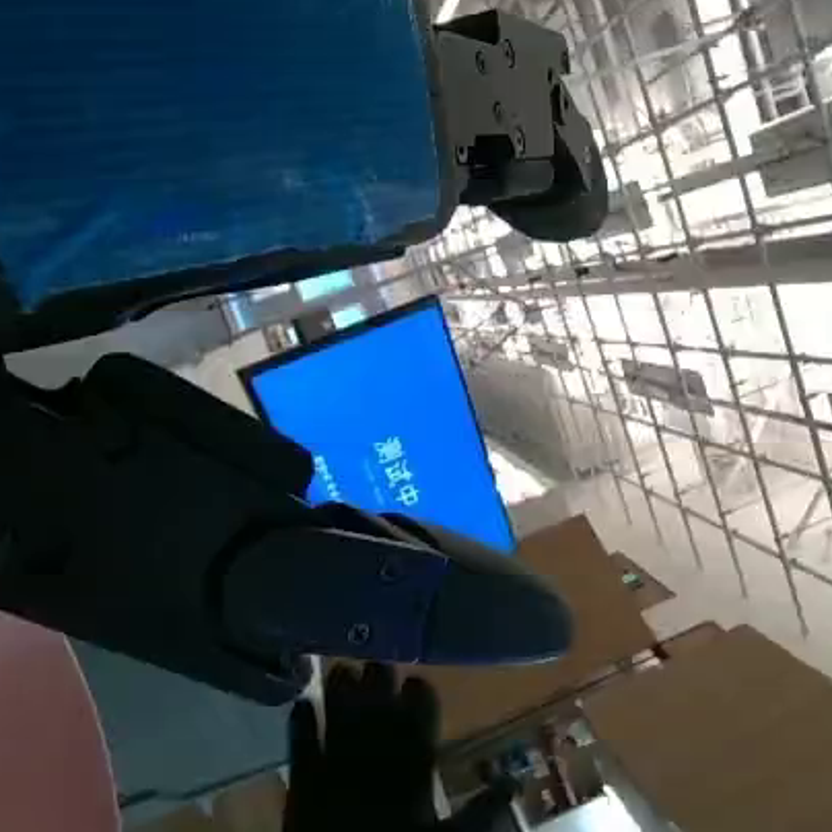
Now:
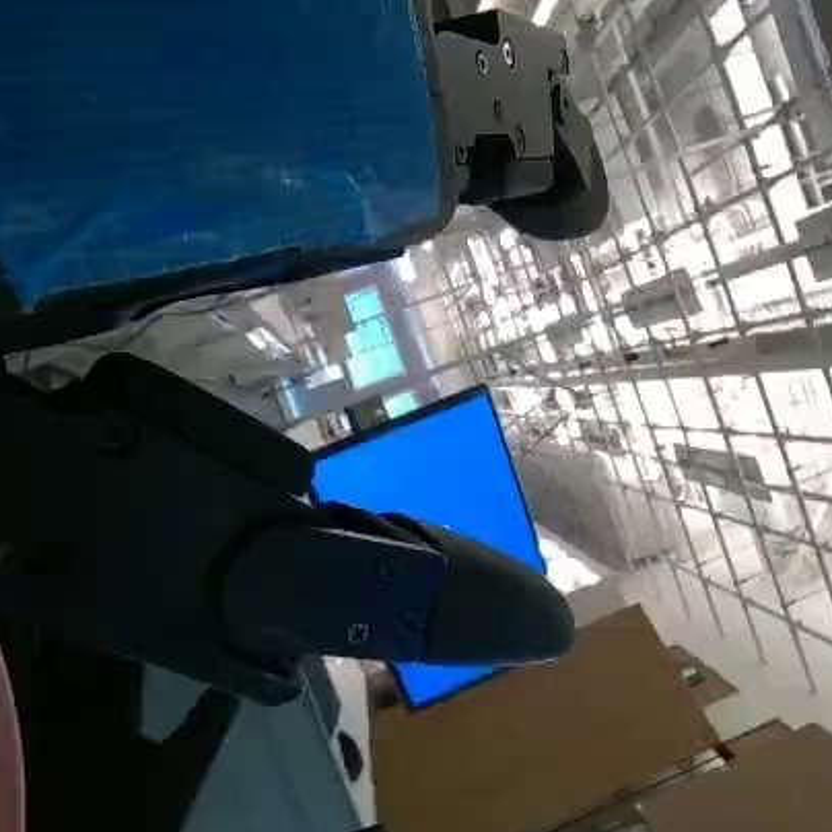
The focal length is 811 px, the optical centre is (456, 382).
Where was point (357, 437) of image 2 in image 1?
[304, 348]
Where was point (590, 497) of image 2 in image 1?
[537, 410]
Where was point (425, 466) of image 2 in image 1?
[374, 380]
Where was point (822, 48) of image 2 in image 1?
out of view
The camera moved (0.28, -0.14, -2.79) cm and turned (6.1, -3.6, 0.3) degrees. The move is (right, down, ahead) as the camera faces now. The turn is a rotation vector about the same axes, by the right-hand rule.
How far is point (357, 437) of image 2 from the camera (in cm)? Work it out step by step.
Match in image 1: (304, 348)
Lens distortion: small
With the camera's turn undone = (304, 348) rotated by (-6.1, 3.6, -0.3) degrees = (356, 435)
Disparity in y = 435 - 437 = -2 px, too small to triangulate
Depth ≈ 124.6 cm
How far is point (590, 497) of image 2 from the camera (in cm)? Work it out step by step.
Match in image 1: (537, 410)
Lens distortion: small
With the camera's turn undone = (537, 410) rotated by (-6.1, 3.6, -0.3) degrees = (590, 497)
Disparity in x = 590 - 590 = 0 px, too small to triangulate
Depth ≈ 597.5 cm
